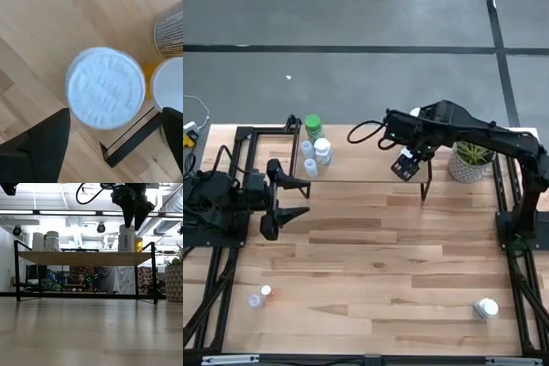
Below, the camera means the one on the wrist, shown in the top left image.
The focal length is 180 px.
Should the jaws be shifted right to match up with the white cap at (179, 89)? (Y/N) Y.
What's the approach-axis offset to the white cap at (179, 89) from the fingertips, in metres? About 0.019 metres.
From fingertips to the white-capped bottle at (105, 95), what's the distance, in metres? About 0.019 metres.
